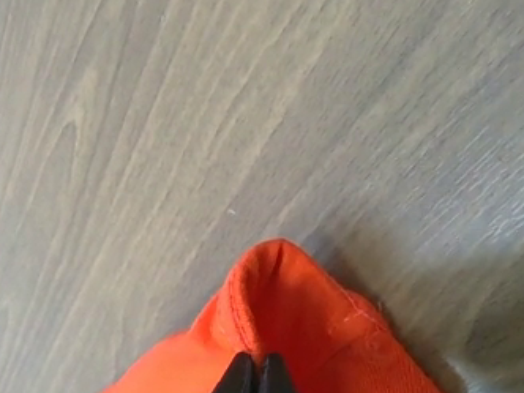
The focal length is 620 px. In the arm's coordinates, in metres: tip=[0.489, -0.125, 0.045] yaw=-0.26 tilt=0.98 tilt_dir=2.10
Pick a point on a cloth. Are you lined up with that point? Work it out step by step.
Cloth: at (281, 305)
Going straight down, the gripper lands at: (305, 349)
Error right in the image: about -0.007 m
Error up in the image: about 0.011 m
Image right, in the arm's axes = (cos(yaw), sin(yaw)) = (cos(-0.26), sin(-0.26)) = (0.966, -0.257)
Image up, in the arm's axes = (-sin(yaw), cos(yaw)) = (0.257, 0.966)
Move = error right * image right + error up * image up = -0.007 * (0.966, -0.257) + 0.011 * (0.257, 0.966) = (-0.004, 0.012) m
New position = tip + move = (0.489, -0.125) + (-0.004, 0.012) = (0.485, -0.113) m
Distance to move = sqrt((-0.004)^2 + 0.012^2) = 0.013 m
Lined up (within 0.02 m)? 0.013 < 0.02, so yes
